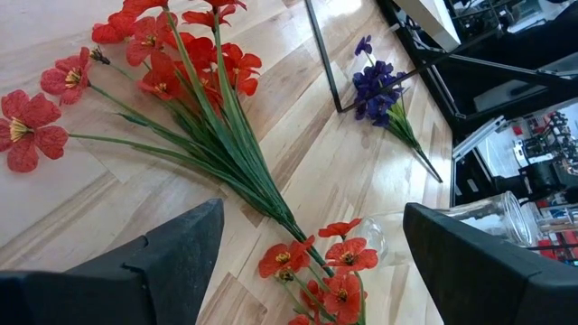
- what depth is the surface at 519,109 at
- 25.9in
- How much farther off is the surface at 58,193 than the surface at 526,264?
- 3.3in
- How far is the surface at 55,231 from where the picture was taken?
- 5.6in
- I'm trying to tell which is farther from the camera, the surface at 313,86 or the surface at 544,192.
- The surface at 544,192
